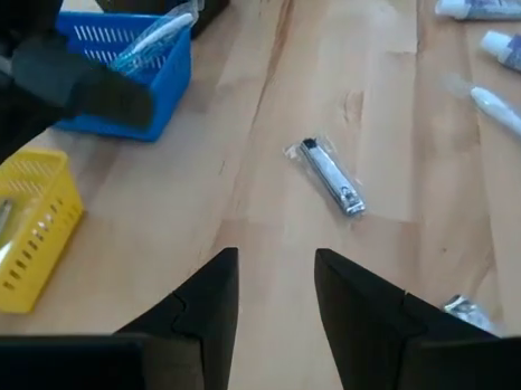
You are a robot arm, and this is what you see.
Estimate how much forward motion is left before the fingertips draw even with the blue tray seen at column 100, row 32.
297 mm
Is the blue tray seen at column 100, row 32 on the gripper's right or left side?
left
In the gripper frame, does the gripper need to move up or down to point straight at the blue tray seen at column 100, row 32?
up
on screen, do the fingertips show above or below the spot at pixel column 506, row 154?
below
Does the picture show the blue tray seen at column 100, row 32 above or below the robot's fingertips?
above
